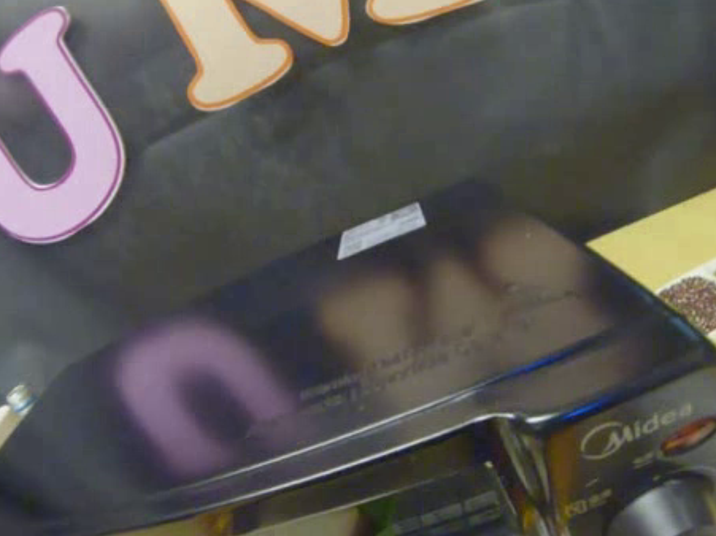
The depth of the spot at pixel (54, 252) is 24.5 inches.
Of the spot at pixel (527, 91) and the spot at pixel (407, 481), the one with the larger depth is the spot at pixel (527, 91).
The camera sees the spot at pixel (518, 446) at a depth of 4.1 inches.
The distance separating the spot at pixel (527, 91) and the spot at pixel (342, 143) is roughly 8.7 inches.
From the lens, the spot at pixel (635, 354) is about 4.1 inches away.
